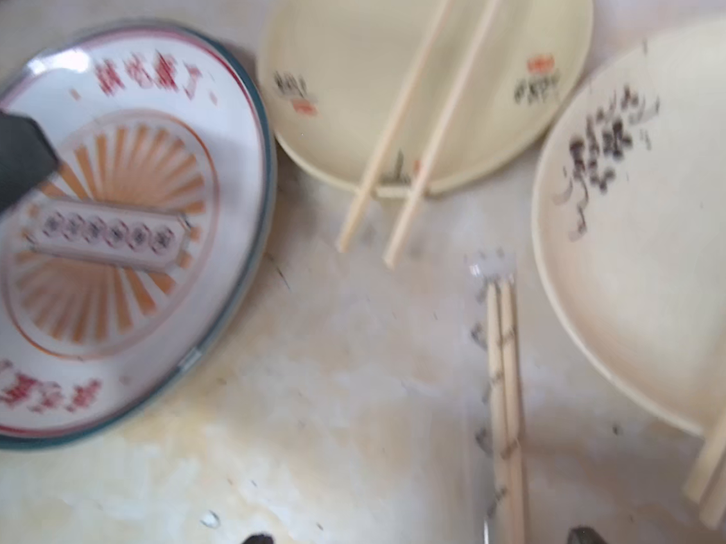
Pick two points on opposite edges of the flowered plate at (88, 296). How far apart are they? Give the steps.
Real size ≈ 19.7 cm
Opposite edges: (8, 447), (191, 31)
Size in pixels = sqrt((191 - 8)^2 + (447 - 31)^2) = 454 px
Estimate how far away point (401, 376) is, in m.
0.177
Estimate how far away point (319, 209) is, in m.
0.204
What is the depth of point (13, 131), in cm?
13.3
